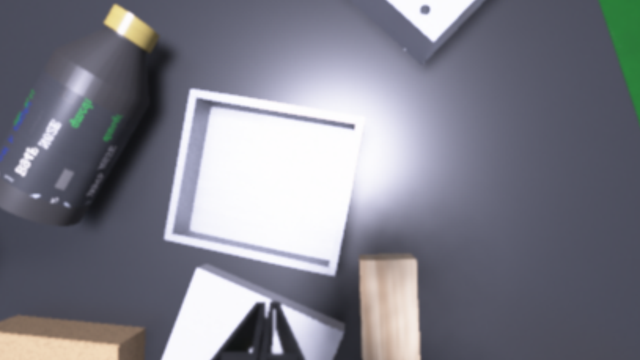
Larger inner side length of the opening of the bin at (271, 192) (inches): 4 inches
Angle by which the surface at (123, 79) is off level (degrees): 63°
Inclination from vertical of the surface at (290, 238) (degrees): 90°
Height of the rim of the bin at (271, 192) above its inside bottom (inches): 1 inch
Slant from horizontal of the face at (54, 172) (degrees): 40°
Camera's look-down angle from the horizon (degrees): 84°
